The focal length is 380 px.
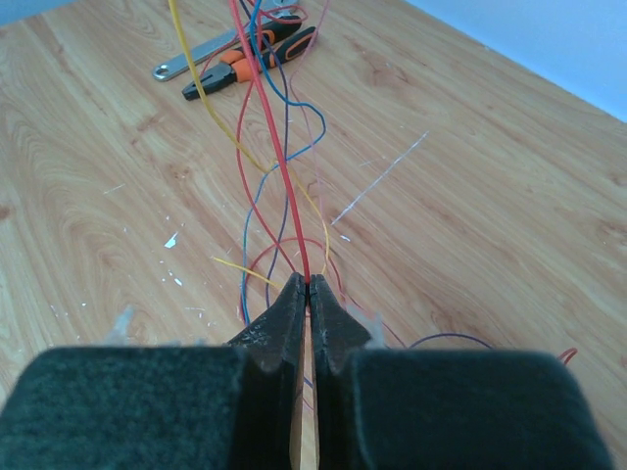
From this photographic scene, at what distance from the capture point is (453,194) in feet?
1.24

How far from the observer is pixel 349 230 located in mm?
356

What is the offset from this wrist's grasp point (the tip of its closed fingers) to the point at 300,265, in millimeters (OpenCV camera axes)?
(-3, 10, 188)

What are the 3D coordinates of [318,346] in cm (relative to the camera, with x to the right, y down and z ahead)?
(0.2, 2.4, 8.2)

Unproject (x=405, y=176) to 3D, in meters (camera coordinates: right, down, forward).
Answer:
(0.097, -0.057, 0.390)

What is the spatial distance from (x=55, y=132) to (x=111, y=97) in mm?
76

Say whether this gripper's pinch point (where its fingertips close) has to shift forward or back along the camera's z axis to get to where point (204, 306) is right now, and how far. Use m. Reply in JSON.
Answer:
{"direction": "forward", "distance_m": 0.167}

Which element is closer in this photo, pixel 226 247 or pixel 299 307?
pixel 299 307

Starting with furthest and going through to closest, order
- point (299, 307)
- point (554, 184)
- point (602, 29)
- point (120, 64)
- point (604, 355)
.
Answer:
1. point (120, 64)
2. point (602, 29)
3. point (554, 184)
4. point (604, 355)
5. point (299, 307)

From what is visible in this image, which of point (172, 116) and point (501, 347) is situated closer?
point (501, 347)

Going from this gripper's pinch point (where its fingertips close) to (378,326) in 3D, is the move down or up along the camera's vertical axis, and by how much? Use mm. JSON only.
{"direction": "down", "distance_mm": 56}

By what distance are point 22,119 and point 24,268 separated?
209 mm

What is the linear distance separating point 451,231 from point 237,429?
35.1cm

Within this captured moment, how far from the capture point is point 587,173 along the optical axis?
0.39 meters

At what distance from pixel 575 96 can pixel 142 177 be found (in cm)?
51.0

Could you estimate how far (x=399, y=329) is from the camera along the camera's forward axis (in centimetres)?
30.6

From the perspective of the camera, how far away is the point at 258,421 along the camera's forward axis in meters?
0.04

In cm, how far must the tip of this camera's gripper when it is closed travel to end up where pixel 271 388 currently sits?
10.4

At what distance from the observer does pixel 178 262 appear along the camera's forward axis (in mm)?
338

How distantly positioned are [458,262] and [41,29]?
2.082 feet

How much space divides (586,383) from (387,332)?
151 mm

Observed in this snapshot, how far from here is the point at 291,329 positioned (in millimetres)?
92

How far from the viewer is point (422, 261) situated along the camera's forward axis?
339 mm

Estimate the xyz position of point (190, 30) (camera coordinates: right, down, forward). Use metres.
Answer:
(-0.170, -0.285, 0.534)

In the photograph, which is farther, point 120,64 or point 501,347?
point 120,64

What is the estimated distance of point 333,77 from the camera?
1.564 feet

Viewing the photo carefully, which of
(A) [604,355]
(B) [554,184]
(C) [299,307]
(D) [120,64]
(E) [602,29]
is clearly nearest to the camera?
(C) [299,307]
